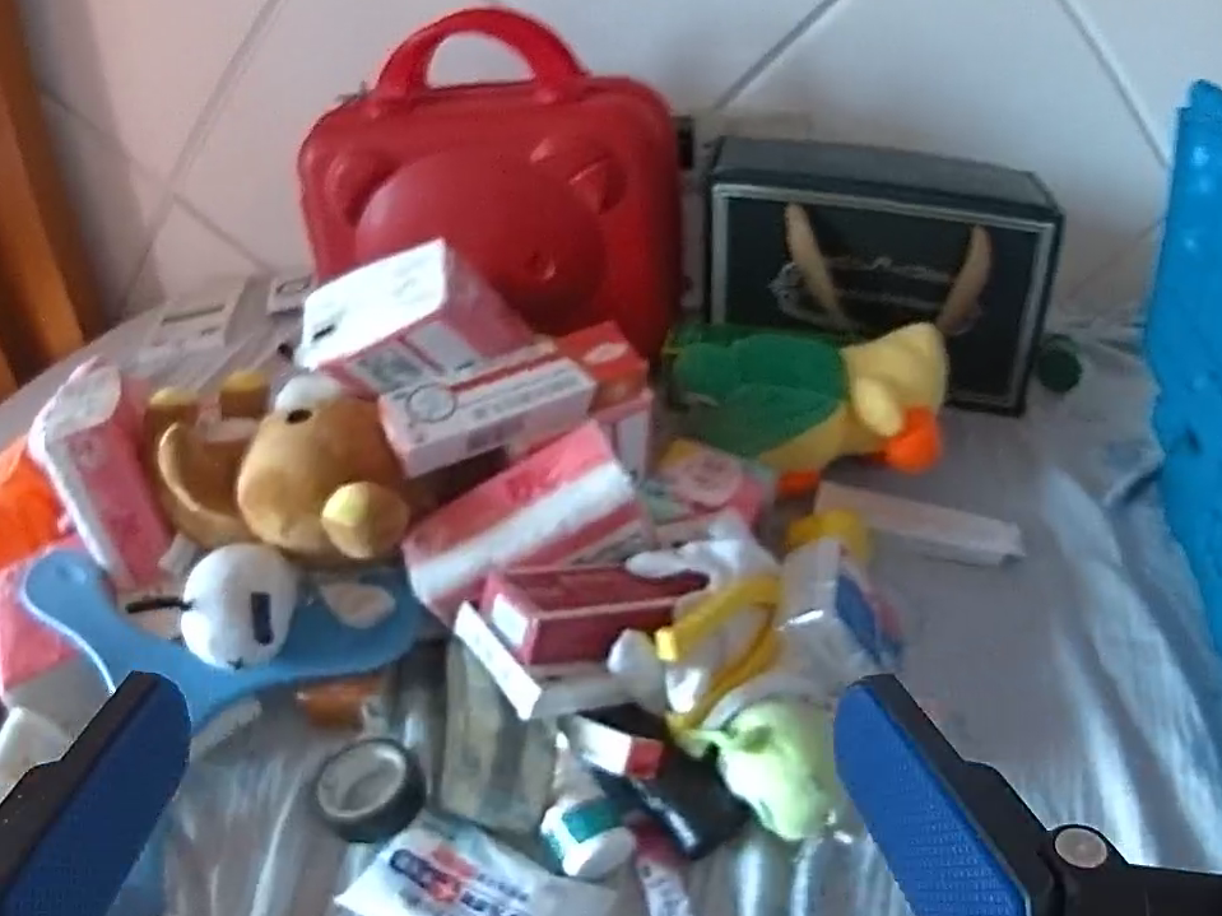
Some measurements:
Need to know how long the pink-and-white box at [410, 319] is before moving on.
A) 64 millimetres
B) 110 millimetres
B
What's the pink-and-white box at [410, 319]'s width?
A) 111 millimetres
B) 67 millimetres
B
